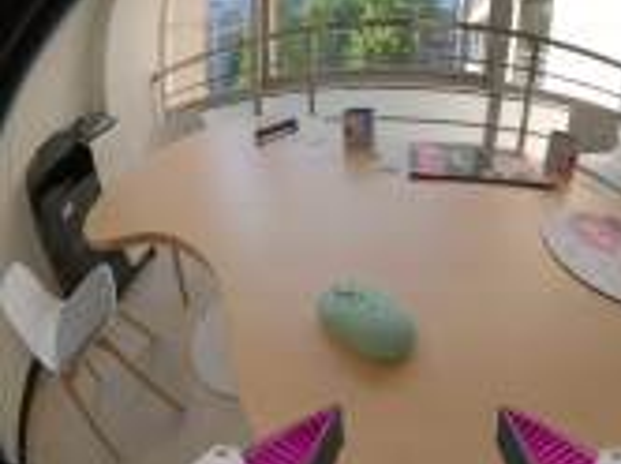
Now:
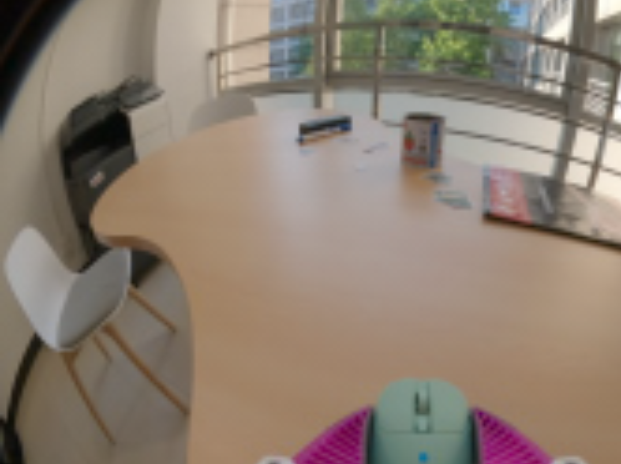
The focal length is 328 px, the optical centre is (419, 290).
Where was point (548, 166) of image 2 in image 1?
[477, 137]
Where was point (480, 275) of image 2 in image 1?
[409, 211]
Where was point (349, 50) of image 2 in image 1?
[282, 56]
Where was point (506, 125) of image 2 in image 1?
[435, 106]
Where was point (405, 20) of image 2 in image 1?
[332, 21]
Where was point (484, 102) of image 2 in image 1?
[412, 88]
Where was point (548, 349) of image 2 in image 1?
[459, 247]
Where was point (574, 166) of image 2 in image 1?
[502, 134]
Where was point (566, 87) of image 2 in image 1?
[488, 64]
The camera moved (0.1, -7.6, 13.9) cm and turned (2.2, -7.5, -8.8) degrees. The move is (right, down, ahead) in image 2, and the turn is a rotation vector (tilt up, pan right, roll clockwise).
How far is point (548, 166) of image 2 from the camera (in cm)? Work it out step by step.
Same point in image 1: (477, 137)
Lens distortion: too large to triangulate
Depth ≈ 171.8 cm
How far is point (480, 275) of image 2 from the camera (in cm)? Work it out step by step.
Same point in image 1: (409, 211)
Lens distortion: small
Corrected for the turn = (409, 211) rotated by (-2.2, 7.5, 8.8) degrees = (463, 226)
Disparity in y = 226 - 275 = -49 px
Pixels from centre = 226 - 290 = -64 px
Depth = (focal length · move down - pixels from centre · move ahead) / disparity = (328 · (-7.6) - (-64) · 13.9) / (-49) = (-2492.8 - (-889.6)) / (-49) = -1603.2 / (-49) = 32.7 cm
